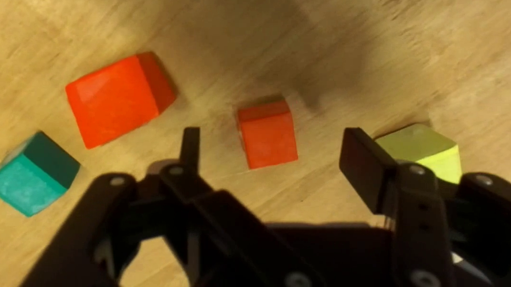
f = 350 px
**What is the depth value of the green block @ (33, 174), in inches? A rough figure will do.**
~7 in

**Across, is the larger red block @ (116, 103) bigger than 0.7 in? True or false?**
True

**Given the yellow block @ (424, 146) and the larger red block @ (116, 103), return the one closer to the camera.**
The larger red block

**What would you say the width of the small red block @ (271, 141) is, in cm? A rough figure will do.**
~3 cm

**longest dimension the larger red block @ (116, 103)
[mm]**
~52 mm

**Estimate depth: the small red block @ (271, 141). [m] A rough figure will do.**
~0.18 m

